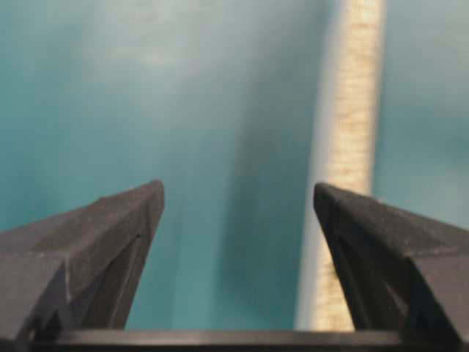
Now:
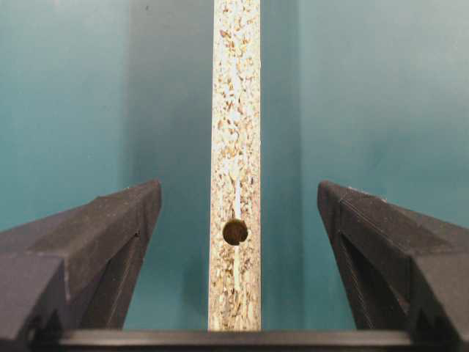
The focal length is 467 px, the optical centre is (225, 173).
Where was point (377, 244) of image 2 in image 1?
on the gripper
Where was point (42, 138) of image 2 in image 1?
[168, 171]
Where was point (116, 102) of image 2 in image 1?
[231, 150]
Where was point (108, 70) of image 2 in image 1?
[226, 123]
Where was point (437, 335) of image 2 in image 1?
on the gripper
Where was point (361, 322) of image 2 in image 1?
on the gripper
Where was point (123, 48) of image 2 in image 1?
[240, 108]
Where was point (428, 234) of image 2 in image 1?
on the gripper
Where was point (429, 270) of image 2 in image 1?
on the gripper
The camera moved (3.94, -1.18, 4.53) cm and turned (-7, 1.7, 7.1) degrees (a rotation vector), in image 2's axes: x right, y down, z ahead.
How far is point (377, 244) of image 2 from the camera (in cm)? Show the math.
Match in image 1: it moves with the camera, so can't triangulate
Estimated depth ≈ 11.2 cm
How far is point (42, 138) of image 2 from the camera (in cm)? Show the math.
Match in image 1: (168, 171)
Lens distortion: small
Corrected for the turn = (168, 171) rotated by (7, -1.7, -7.1) degrees = (150, 122)
Disparity in x = 150 − 42 = 108 px
Pixels from centre = 150 − 225 = -75 px
Depth = (focal length × move right − pixels from centre × move ahead) / disparity = (467 × 3.94 − (-75) × 4.53) / 108 = (1839.98 − (-339.75)) / 108 = 2179.73 / 108 = 20.2 cm
